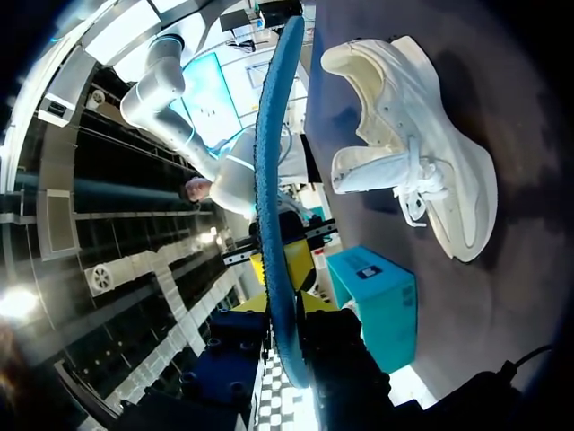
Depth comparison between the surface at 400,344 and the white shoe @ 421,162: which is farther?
I'd go with the surface at 400,344.
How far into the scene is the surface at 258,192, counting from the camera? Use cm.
Roughly 8.1cm.
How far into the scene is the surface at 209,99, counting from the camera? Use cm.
153.1cm or so.
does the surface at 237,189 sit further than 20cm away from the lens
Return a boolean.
true
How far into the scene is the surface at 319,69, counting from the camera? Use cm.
It's 42.5cm away.
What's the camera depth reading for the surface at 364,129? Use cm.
The surface at 364,129 sits about 18.1cm away.
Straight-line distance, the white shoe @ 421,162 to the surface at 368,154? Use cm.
I'd say 6.2cm.
